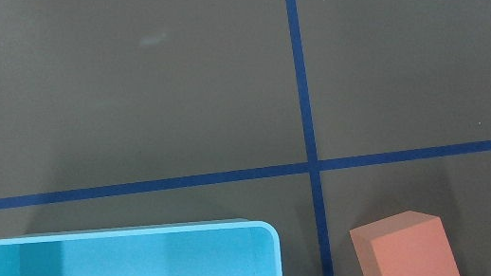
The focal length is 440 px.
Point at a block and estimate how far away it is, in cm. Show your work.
Location: (403, 249)
Opposite edges: (363, 274), (448, 245)
Size in pixels = √((448 - 363)² + (274 - 245)²) = 90 px
Physical size ≈ 8.0 cm
Depth = focal length · physical size / size in pixels = 440 · 8.0 / 90 = 39.1 cm
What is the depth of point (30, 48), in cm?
43.3
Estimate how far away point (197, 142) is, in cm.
42.7
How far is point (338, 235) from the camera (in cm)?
42.1
